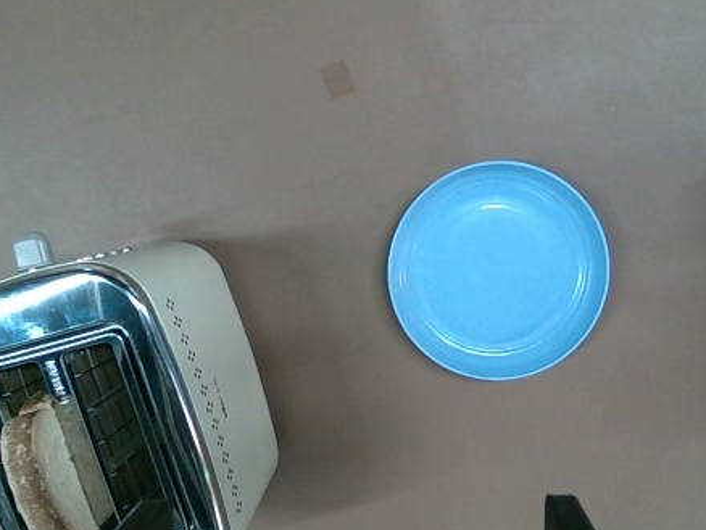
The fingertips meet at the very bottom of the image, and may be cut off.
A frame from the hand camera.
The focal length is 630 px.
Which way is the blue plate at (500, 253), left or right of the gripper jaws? right
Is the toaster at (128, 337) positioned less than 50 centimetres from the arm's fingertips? yes
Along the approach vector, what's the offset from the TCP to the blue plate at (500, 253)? 16.2 inches forward.
